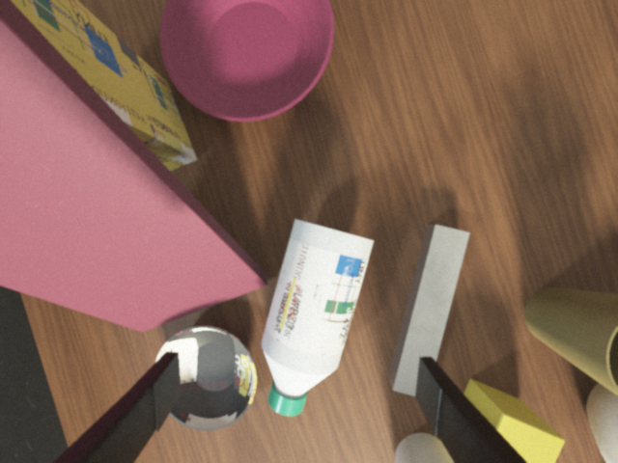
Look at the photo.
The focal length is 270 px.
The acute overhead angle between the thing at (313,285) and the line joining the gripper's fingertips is 76 deg.
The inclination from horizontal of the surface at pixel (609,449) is 74 deg.
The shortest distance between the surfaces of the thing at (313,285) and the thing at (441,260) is 0.050 meters.
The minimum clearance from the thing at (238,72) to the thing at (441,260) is 0.153 meters.
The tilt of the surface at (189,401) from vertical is 52 deg.
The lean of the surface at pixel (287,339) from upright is 68 deg.
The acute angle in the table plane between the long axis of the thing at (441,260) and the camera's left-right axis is 76 deg.
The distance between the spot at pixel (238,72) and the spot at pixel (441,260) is 0.246 meters.
